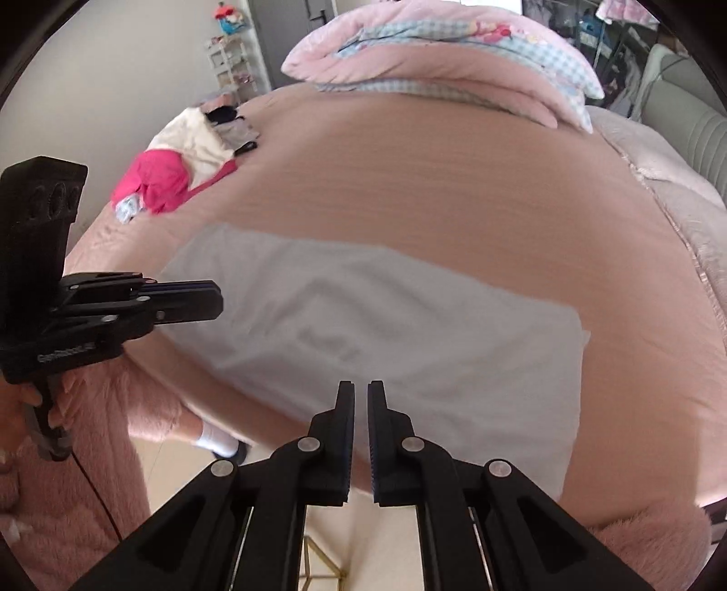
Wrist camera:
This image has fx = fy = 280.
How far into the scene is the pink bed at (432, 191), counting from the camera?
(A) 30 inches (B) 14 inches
B
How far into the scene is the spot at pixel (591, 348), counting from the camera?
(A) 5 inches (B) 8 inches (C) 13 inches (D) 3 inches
B
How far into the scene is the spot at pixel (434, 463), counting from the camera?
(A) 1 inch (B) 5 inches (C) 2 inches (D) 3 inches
D
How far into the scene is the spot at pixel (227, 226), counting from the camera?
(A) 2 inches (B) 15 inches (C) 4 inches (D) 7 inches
B
